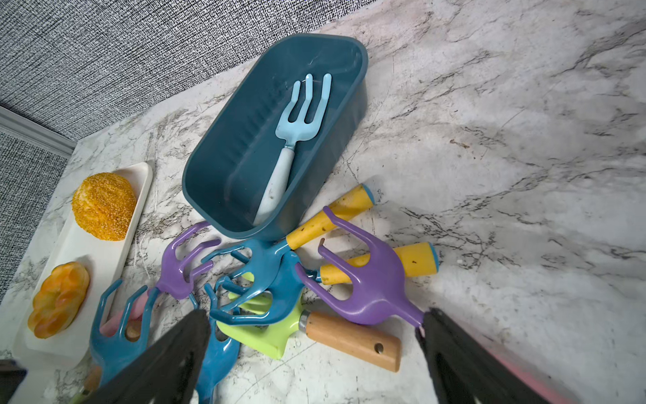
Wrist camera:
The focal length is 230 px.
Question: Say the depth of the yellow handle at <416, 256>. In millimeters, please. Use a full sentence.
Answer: The distance from the camera to the yellow handle at <416, 256> is 189 mm.

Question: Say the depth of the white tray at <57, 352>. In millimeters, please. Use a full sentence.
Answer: The distance from the camera to the white tray at <57, 352> is 346 mm.

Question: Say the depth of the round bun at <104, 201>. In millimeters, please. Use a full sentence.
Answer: The distance from the camera to the round bun at <104, 201> is 369 mm.

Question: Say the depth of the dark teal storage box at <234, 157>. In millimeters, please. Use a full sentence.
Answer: The distance from the camera to the dark teal storage box at <234, 157> is 328 mm.

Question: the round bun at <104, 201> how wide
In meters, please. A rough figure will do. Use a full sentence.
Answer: The breadth of the round bun at <104, 201> is about 0.10 m.

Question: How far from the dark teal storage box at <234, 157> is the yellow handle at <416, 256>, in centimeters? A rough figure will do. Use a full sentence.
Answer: The 3D distance between the yellow handle at <416, 256> and the dark teal storage box at <234, 157> comes to 26 cm.

